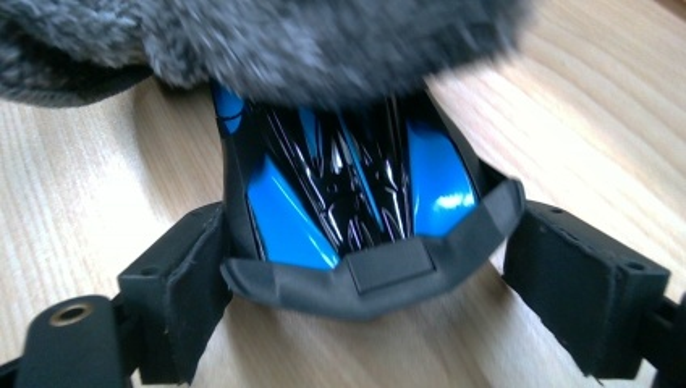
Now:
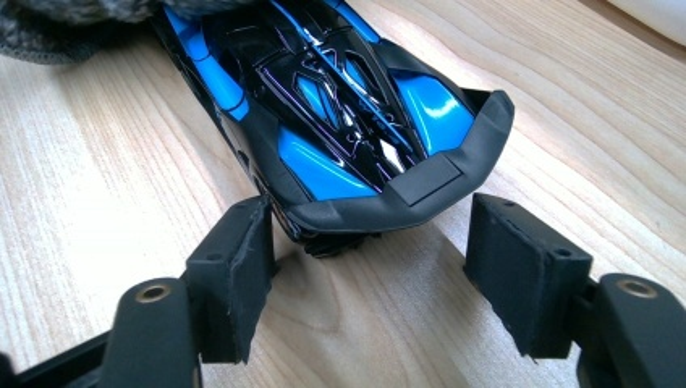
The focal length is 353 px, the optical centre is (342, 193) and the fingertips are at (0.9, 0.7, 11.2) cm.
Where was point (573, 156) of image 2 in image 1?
[621, 153]
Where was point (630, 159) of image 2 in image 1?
[679, 158]
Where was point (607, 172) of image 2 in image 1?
[655, 170]
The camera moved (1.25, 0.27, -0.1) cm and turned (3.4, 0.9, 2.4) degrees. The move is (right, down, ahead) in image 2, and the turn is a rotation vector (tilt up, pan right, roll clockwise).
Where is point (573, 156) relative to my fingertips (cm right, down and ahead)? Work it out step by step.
Same point in image 1: (621, 153)
Lens distortion: small
Corrected for the turn = (621, 153) rotated by (-3.4, -0.9, -2.4) degrees = (609, 163)
Parallax in x = 609 - 573 = 36 px
Pixels from centre = 609 - 342 = 267 px
Depth = (focal length × move right - pixels from centre × move ahead) / parallax = (353 × 1.25 - 267 × (-0.1)) / 36 = (441.25 - (-26.7)) / 36 = 467.95 / 36 = 13.0 cm
Right of the camera = (x - centre x) × depth / focal length = (573 - 342) × 13.0 / 353 = 8.5 cm
Down from the camera = (y - centre y) × depth / focal length = (156 - 193) × 13.0 / 353 = -1.4 cm
From the fingertips = (right, down, depth) - fingertips = (8.5, -1.4, 13.0) - (0.9, 0.7, 11.2) = (7.6, -2.1, 1.8) cm
Is that point where the fingertips would close? no
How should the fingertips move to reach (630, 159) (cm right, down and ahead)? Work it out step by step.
Same point in image 1: (679, 158)
Lens distortion: small
Corrected for the turn = (679, 158) rotated by (-3.4, -0.9, -2.4) degrees = (666, 166)
Parallax in x = 666 - 630 = 36 px
Pixels from centre = 666 - 342 = 324 px
Depth = (focal length × move right - pixels from centre × move ahead) / parallax = (353 × 1.25 - 324 × (-0.1)) / 36 = (441.25 - (-32.4)) / 36 = 473.65 / 36 = 13.2 cm
Right of the camera = (x - centre x) × depth / focal length = (630 - 342) × 13.2 / 353 = 10.8 cm
Down from the camera = (y - centre y) × depth / focal length = (159 - 193) × 13.2 / 353 = -1.3 cm
From the fingertips = (right, down, depth) - fingertips = (10.8, -1.3, 13.2) - (0.9, 0.7, 11.2) = (9.9, -2.0, 2.0) cm
Is that point where the fingertips would close? no
